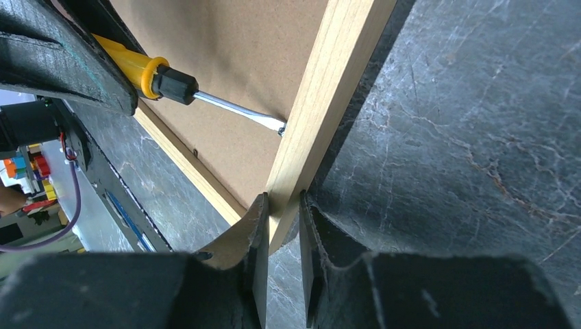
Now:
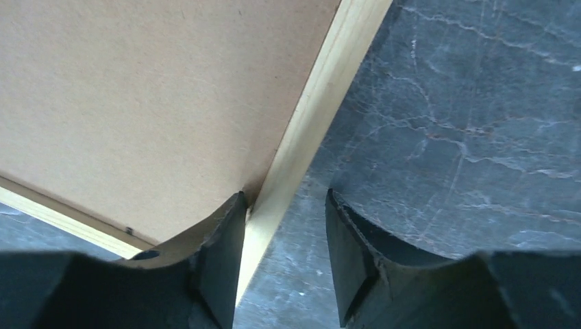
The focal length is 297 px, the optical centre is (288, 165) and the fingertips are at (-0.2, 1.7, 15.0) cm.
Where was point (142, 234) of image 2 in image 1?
[203, 157]
